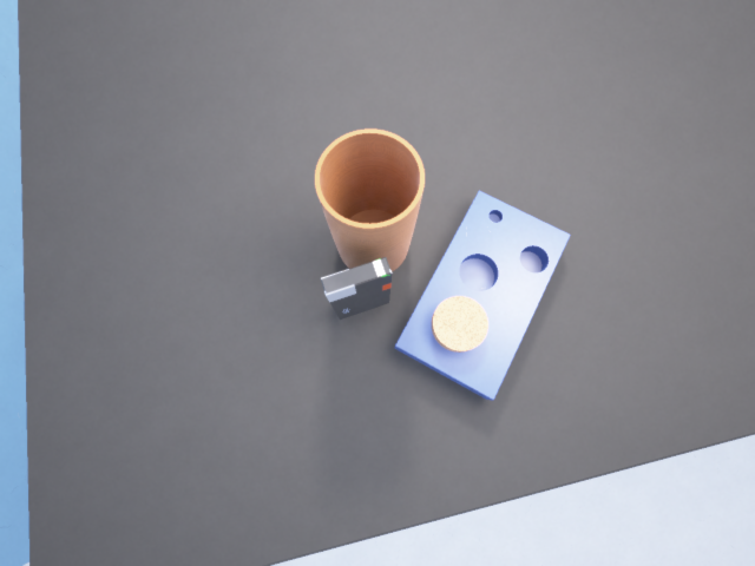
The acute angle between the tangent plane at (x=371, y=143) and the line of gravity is 0°.
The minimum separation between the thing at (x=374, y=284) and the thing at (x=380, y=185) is 0.010 m.
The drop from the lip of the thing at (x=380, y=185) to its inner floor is 0.101 m.
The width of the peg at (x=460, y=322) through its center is 0.039 m.
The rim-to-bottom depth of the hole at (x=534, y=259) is 0.014 m.
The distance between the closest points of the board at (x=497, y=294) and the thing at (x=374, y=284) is 0.020 m.
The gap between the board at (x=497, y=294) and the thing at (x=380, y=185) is 0.026 m.
